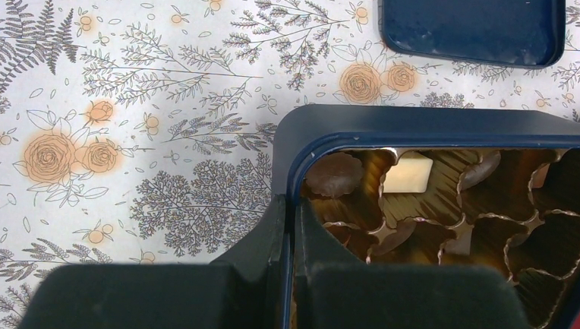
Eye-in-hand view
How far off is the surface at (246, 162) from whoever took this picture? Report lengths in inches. ~11.4 inches
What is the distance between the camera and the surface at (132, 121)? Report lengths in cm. ~28.4 centimeters
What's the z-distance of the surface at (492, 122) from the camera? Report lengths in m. ~0.161 meters
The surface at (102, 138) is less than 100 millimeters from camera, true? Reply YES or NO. NO
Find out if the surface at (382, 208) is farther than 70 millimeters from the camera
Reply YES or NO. YES
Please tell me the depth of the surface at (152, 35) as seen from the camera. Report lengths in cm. ~29.3 centimeters
